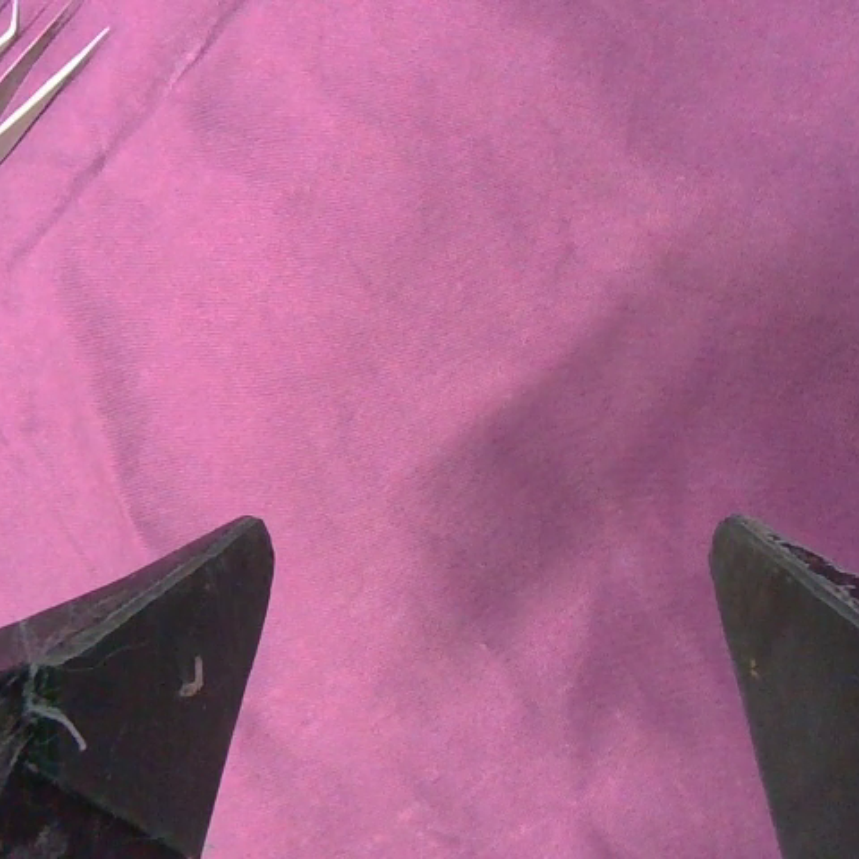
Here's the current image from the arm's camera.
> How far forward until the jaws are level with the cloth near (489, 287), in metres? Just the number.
0.081
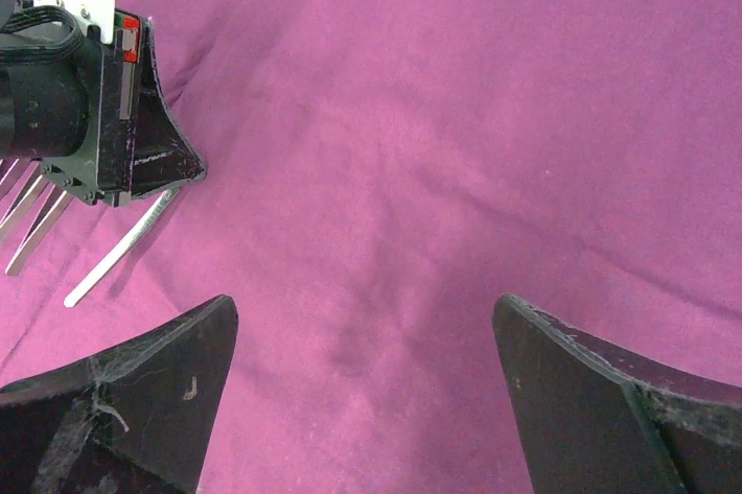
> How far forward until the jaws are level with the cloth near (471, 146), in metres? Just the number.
0.167
